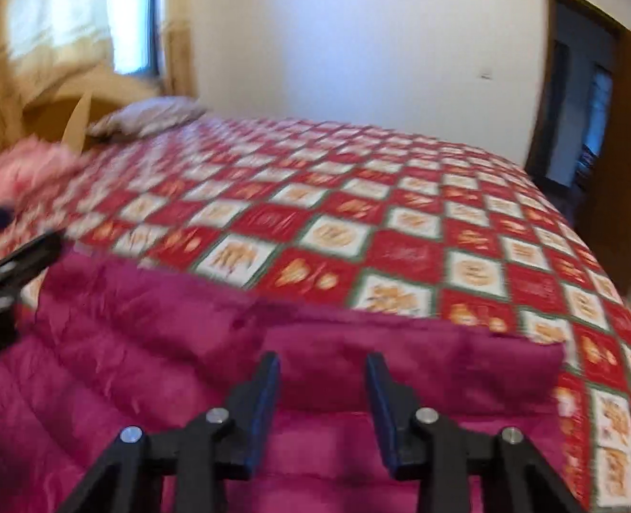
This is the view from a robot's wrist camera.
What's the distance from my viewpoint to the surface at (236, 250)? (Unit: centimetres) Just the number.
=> 36.6
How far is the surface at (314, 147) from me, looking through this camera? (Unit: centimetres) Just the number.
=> 81.1
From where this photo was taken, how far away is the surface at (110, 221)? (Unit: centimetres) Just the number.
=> 45.8
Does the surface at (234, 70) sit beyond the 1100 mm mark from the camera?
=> yes
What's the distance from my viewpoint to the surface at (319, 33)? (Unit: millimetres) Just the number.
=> 1685
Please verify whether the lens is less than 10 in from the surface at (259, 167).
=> no
